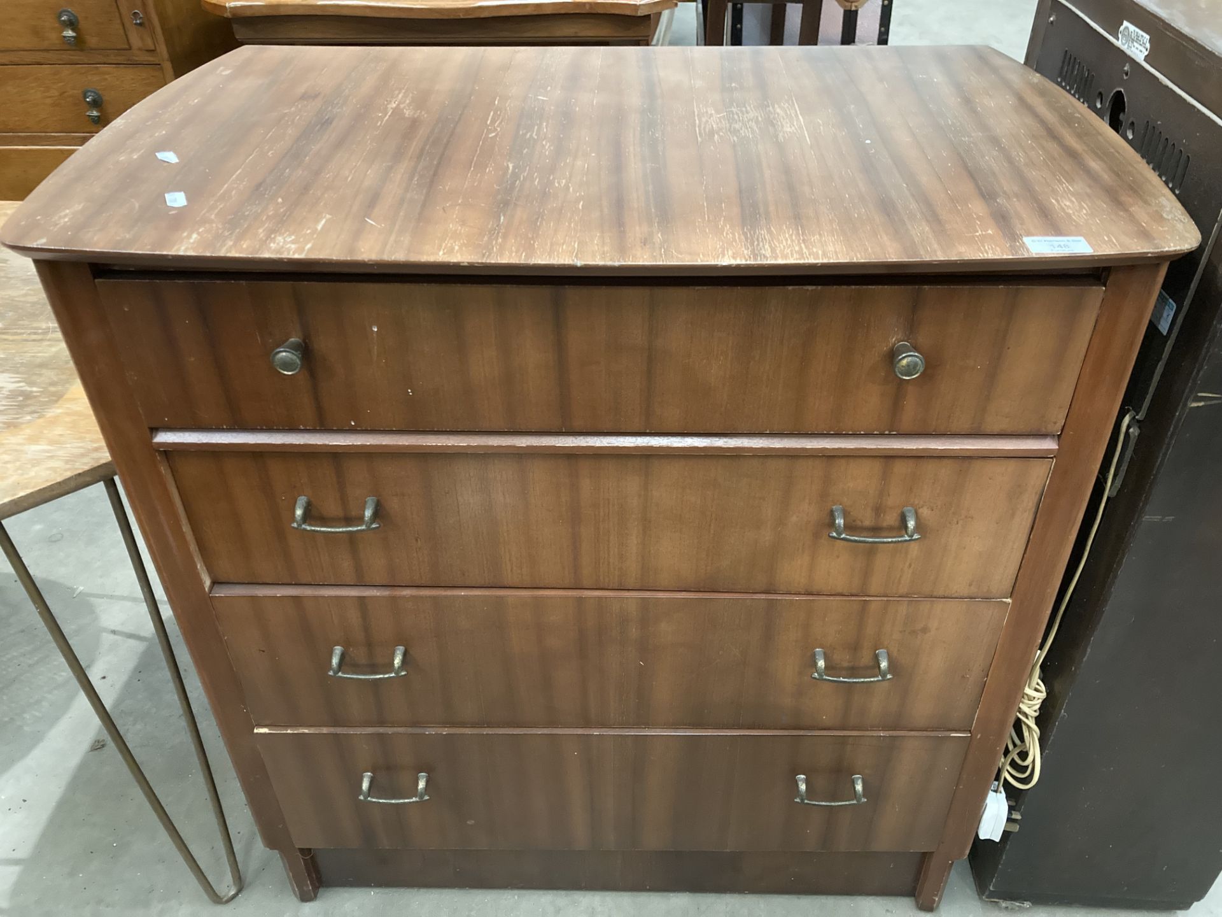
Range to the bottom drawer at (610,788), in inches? approximately 47.1 inches
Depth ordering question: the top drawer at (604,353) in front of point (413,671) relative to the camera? yes
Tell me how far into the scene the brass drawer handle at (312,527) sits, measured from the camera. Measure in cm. approximately 98.6 centimetres
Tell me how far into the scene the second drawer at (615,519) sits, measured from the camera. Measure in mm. approximately 991 millimetres
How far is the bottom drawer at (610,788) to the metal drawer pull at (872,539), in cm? approximately 39.6 centimetres
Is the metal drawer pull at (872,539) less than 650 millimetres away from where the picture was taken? no
